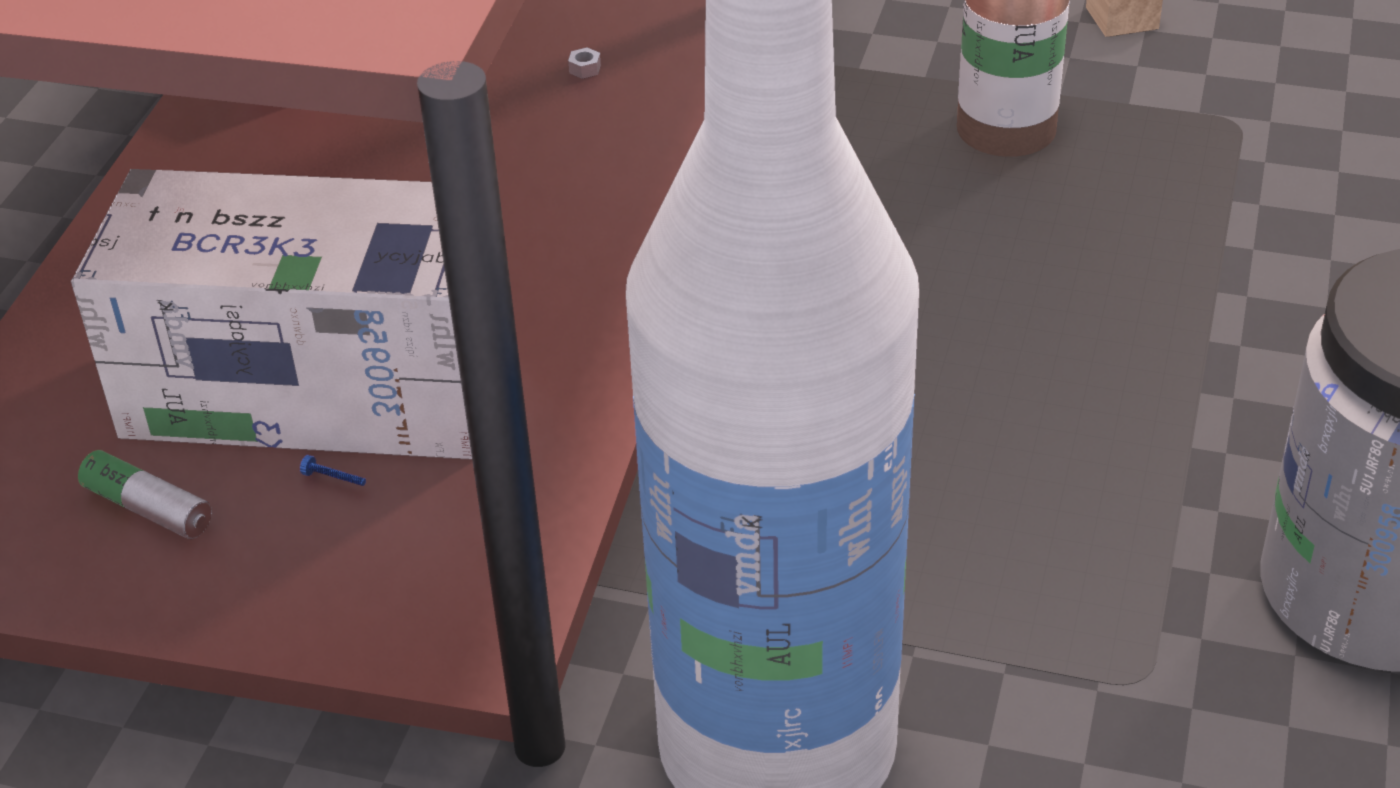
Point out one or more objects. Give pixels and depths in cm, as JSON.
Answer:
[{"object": "nut", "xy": [584, 63], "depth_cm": 92.5}, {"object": "box", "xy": [274, 314], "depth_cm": 71.5}]

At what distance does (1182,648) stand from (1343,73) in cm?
35.4

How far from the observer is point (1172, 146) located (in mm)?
899

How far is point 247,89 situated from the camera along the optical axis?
20.40 inches

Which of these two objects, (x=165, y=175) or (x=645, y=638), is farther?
(x=165, y=175)

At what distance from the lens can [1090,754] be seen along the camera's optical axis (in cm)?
66.4

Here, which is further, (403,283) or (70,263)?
(70,263)

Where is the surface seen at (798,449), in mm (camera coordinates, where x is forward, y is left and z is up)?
(536, -25, -14)

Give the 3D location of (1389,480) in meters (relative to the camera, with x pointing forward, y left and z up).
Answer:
(0.626, -0.205, -0.026)

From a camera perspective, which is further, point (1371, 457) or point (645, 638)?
point (645, 638)

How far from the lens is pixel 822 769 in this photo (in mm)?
627

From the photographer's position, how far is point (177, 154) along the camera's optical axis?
896 mm

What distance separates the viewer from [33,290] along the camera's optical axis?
831mm

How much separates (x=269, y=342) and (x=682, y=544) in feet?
0.71

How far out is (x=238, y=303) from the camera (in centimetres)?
71.4

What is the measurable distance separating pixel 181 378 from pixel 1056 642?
315 millimetres

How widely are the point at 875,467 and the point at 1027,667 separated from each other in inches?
6.51

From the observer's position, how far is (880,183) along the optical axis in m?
0.89
